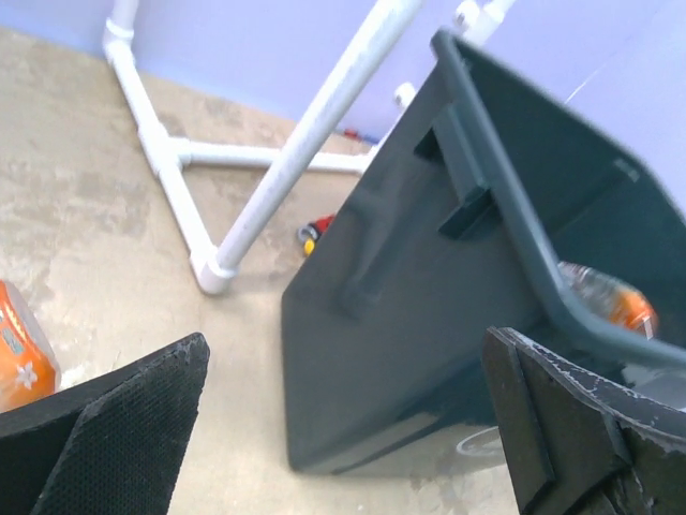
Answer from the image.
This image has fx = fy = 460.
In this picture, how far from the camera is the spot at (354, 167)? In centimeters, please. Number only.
78.0
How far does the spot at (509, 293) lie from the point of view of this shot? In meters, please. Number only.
0.234
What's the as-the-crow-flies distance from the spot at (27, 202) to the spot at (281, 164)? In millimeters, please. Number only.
272
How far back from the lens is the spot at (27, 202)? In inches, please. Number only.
18.5
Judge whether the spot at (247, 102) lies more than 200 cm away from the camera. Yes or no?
no
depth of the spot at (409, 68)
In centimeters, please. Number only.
80.1
